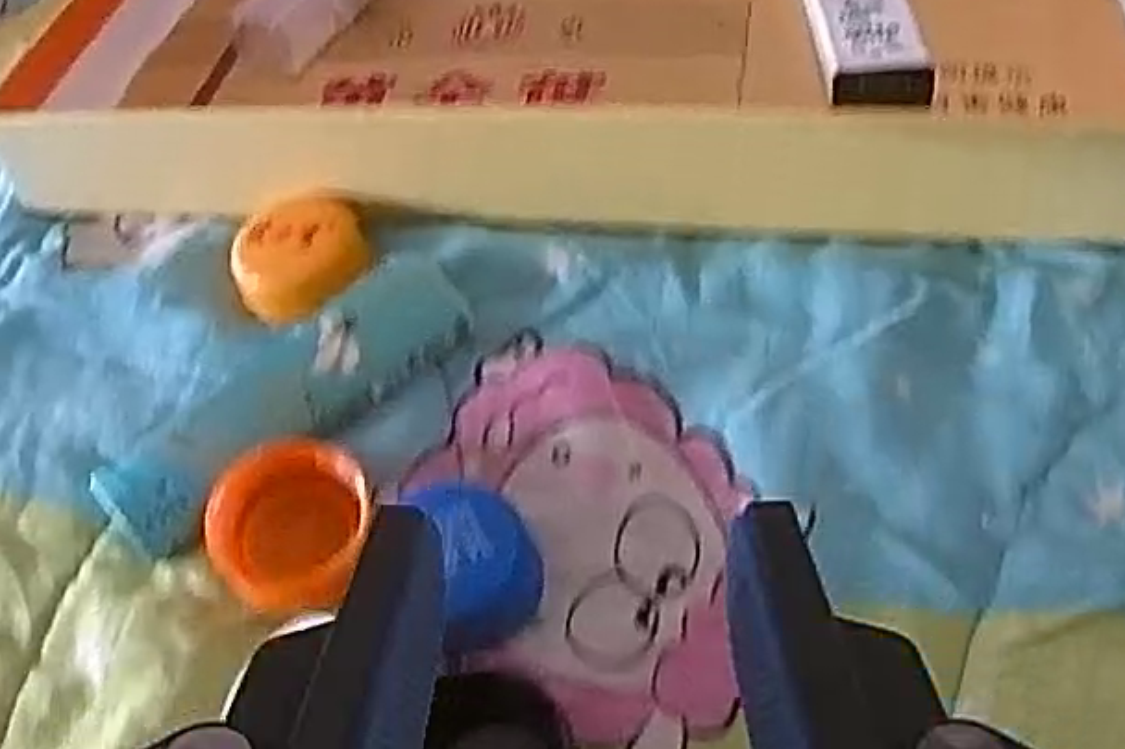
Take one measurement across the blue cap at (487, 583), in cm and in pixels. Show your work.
Physical size: about 2.8 cm
Edge pixels: (455, 484), (506, 642)
Size in the image = sqrt((506 - 455)^2 + (642 - 484)^2) = 166 px
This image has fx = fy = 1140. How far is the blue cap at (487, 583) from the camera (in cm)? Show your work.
Distance from the camera = focal length * physical size / size in the image = 1140 * 2.8 / 166 = 19.2 cm
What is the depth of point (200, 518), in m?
0.200
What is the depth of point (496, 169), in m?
0.239
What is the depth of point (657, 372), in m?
0.217
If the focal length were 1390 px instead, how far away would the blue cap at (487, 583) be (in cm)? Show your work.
Distance from the camera = focal length * physical size / size in the image = 1390 * 2.8 / 166 = 23.4 cm
